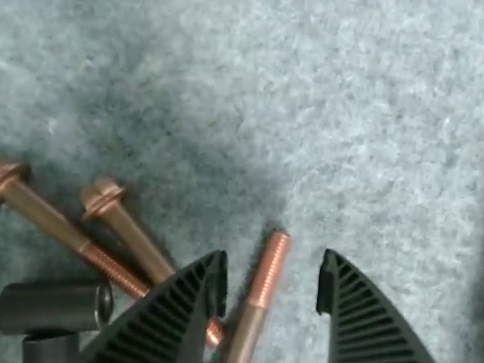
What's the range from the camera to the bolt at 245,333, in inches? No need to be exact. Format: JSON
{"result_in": 6}
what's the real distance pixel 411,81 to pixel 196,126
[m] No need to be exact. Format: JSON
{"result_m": 0.09}
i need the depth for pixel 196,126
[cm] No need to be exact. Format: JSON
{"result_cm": 16}
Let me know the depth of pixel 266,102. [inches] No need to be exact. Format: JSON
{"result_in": 7}
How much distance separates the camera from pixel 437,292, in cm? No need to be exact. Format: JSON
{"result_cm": 16}
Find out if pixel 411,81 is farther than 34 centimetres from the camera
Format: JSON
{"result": false}
